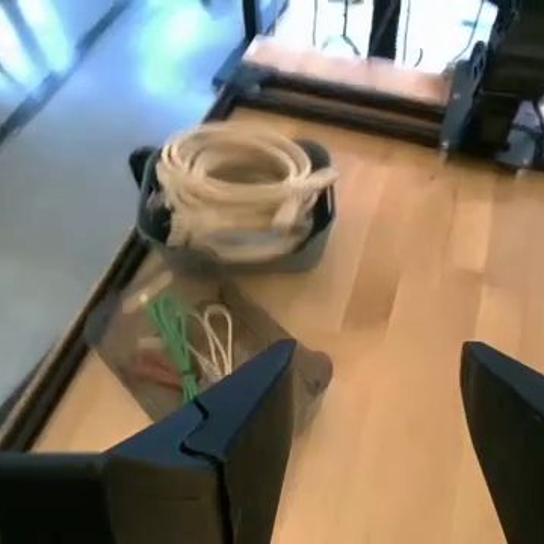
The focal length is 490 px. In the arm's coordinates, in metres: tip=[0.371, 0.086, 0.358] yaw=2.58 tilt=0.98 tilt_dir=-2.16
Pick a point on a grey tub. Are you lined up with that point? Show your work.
Grey tub: pixel (241, 227)
Spot straight below the gripper: below the image
Gap right in the image ≈ -0.086 m
Gap up in the image ≈ 0.253 m
Image right, in the arm's axes = (cos(yaw), sin(yaw)) = (cos(2.58), sin(2.58)) = (-0.846, 0.533)
Image up, in the arm's axes = (-sin(yaw), cos(yaw)) = (-0.533, -0.846)
Move = gap right × image right + gap up × image up = -0.086 × (-0.846, 0.533) + 0.253 × (-0.533, -0.846) = (-0.062, -0.260) m
Goal = tip + move = (0.371, 0.086) + (-0.062, -0.260) = (0.309, -0.174) m
Distance to move = √((-0.062)² + (-0.260)²) = 0.267 m
Lined up (within 0.02 m)? 0.267 ≥ 0.02, so no
